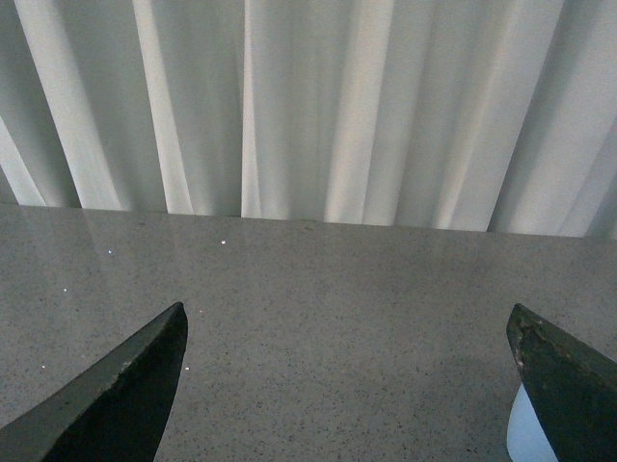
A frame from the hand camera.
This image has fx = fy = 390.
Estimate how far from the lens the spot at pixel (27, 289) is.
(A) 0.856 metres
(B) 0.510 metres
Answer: (B)
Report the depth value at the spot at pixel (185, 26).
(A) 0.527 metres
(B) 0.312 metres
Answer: (A)
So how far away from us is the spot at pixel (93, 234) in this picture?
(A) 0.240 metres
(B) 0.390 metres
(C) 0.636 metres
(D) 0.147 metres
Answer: (C)
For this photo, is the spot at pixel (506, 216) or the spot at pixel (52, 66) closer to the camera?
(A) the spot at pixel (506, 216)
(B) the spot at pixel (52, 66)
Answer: (B)
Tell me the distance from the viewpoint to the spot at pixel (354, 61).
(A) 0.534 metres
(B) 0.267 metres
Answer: (A)
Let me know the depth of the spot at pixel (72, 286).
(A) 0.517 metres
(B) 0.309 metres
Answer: (A)
